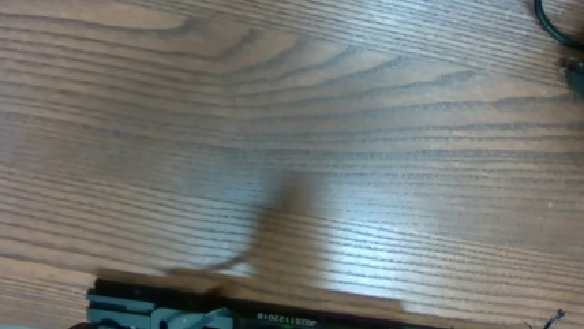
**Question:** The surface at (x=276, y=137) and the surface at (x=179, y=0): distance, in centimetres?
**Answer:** roughly 10.2cm

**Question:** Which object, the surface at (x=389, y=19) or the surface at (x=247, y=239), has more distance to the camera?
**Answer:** the surface at (x=247, y=239)

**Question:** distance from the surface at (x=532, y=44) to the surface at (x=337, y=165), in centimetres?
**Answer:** roughly 14.8cm

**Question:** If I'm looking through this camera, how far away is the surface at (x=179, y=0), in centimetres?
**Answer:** roughly 28.1cm

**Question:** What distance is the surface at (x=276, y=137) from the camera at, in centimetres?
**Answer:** roughly 30.6cm

